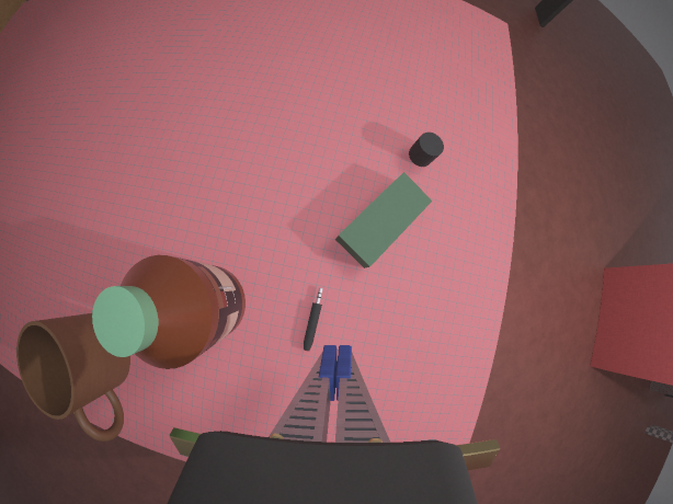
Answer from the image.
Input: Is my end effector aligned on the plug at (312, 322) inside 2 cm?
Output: no
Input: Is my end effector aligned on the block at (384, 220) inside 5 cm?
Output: no
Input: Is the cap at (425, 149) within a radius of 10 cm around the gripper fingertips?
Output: no
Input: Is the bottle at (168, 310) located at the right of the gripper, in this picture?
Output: no
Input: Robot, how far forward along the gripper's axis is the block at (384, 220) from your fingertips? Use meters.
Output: 0.105 m
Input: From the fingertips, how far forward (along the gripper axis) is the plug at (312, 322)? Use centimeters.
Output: 7.6 cm
